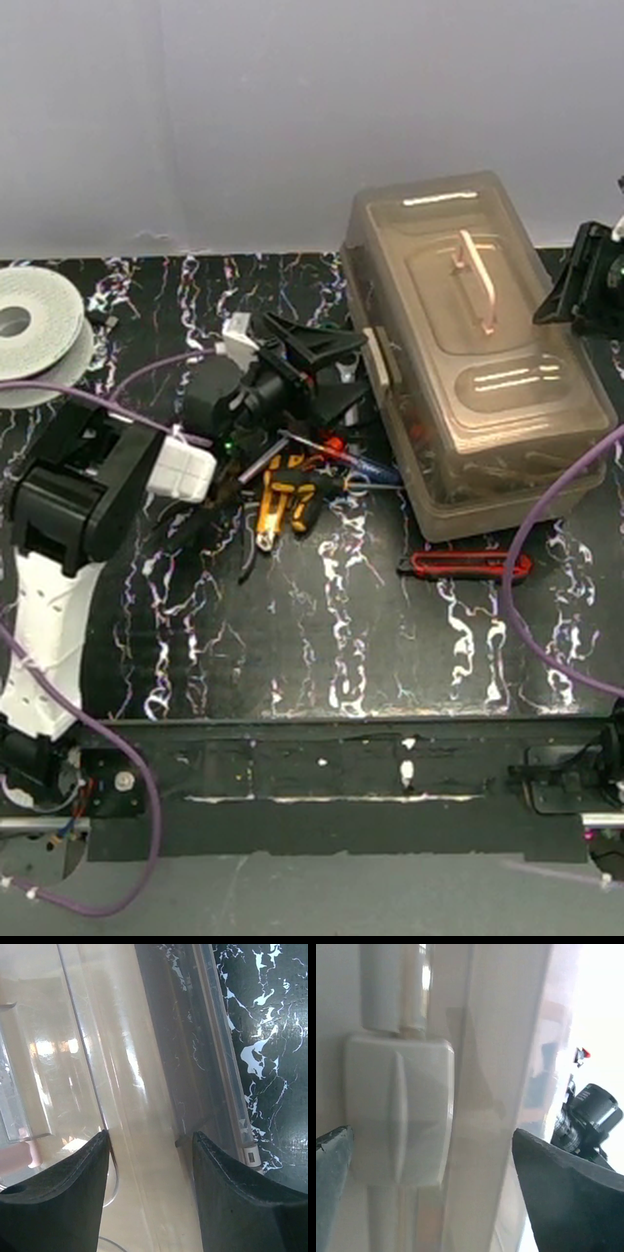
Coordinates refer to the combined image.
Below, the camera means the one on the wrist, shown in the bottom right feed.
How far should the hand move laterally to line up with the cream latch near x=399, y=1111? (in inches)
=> About 0.7 in to the left, I think.
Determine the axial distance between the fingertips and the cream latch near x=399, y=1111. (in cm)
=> Looks like 1.2 cm.
